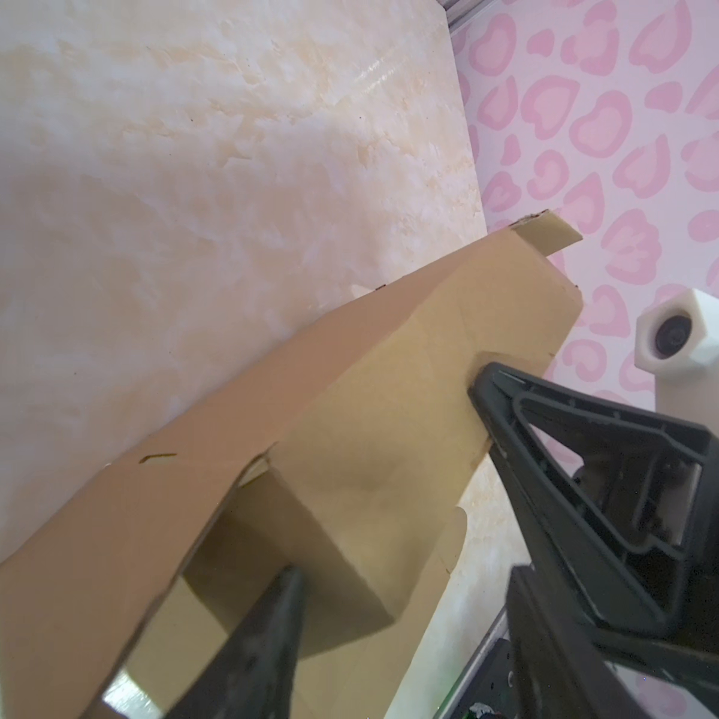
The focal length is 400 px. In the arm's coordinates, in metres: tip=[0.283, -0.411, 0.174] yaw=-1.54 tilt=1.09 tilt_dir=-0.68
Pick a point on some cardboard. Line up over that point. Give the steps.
Cardboard: at (348, 432)
Spot straight below the gripper: (399, 592)
Gap right in the image ≈ -0.010 m
Gap up in the image ≈ 0.034 m
Image right, in the arm's axes = (cos(yaw), sin(yaw)) = (cos(-1.54), sin(-1.54)) = (0.031, -1.000)
Image up, in the arm's axes = (-sin(yaw), cos(yaw)) = (1.000, 0.031)
Move = gap right · image right + gap up · image up = -0.010 · (0.031, -1.000) + 0.034 · (1.000, 0.031) = (0.034, 0.011) m
New position = tip + move = (0.283, -0.411) + (0.034, 0.011) = (0.317, -0.400) m
Length of the move = √(0.034² + 0.011²) = 0.036 m
Lined up before moving (within 0.02 m)? 0.036 ≥ 0.02, so no
